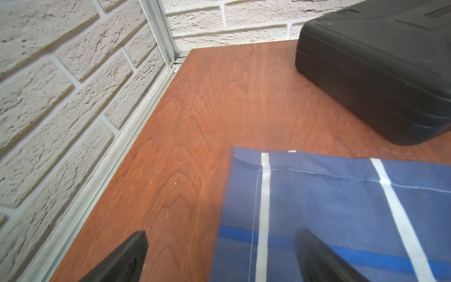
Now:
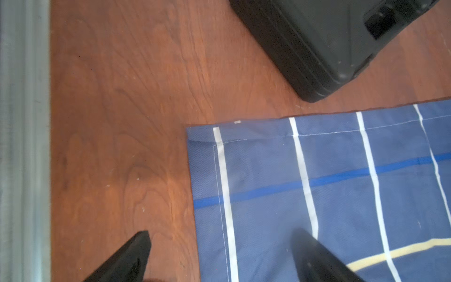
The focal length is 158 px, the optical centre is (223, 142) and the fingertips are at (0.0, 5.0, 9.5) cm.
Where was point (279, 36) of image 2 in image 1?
[347, 73]
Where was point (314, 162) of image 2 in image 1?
[432, 230]
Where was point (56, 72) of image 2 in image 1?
[160, 104]
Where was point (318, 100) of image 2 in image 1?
[422, 142]
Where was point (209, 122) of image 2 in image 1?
[258, 147]
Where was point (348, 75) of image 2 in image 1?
out of view
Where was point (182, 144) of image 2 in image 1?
[226, 162]
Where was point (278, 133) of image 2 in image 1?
[353, 173]
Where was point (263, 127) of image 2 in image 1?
[328, 161]
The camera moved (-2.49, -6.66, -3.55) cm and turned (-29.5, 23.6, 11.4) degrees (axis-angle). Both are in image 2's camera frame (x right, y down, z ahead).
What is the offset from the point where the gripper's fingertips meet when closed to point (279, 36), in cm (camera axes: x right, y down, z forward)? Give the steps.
Same point in image 1: (347, 73)
Lens distortion: small
Without the rotation = (347, 73) rotated by (29.5, -23.6, -11.4) degrees = (269, -56)
Disparity in y = -56 - 36 = -92 px
Pixels from centre = -56 - 142 = -198 px
Depth = (focal length * move down - pixels from centre * move ahead) / disparity = (158 * (-6.66) - (-198) * (-3.55)) / (-92) = (-1052.28 - 702.9) / (-92) = -1755.18 / (-92) = 19.1 cm
Right of the camera ≈ 6.8 cm
Down from the camera ≈ -12.1 cm
From the fingertips = (right, down, depth) - fingertips = (6.8, -12.1, 19.1) - (0.0, 5.0, 9.5) = (6.8, -17.1, 9.6) cm
Between the fingers? no
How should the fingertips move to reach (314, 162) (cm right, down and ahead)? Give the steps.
Same point in image 1: (432, 230)
Lens distortion: small
Without the rotation = (432, 230) rotated by (29.5, -23.6, -11.4) degrees = (307, 107)
Disparity in y = 107 - 162 = -55 px
Pixels from centre = 107 - 142 = -35 px
Depth = (focal length * move down - pixels from centre * move ahead) / disparity = (158 * (-6.66) - (-35) * (-3.55)) / (-55) = (-1052.28 - 124.25) / (-55) = -1176.53 / (-55) = 21.4 cm
Right of the camera ≈ 12.4 cm
Down from the camera ≈ 2.5 cm
From the fingertips = (right, down, depth) - fingertips = (12.4, 2.5, 21.4) - (0.0, 5.0, 9.5) = (12.4, -2.5, 11.9) cm
Between the fingers? no
